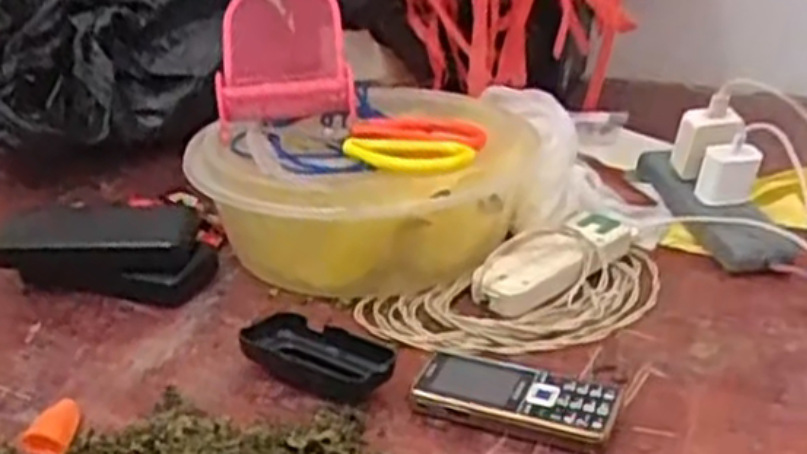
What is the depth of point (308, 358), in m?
0.669
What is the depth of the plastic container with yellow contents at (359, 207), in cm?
82.2
